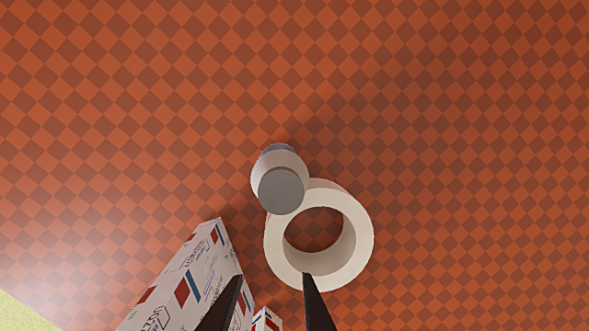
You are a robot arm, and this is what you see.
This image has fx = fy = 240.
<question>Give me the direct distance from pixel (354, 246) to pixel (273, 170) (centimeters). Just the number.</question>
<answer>14.9</answer>
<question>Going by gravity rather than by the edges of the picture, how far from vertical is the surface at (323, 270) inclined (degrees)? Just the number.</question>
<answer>1</answer>
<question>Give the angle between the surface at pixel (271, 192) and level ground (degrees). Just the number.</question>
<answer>0</answer>
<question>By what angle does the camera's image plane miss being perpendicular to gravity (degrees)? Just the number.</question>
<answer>10</answer>
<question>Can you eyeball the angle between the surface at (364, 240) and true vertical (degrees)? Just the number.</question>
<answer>90</answer>
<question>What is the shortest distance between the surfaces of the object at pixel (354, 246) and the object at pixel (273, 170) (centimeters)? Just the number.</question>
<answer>0.5</answer>
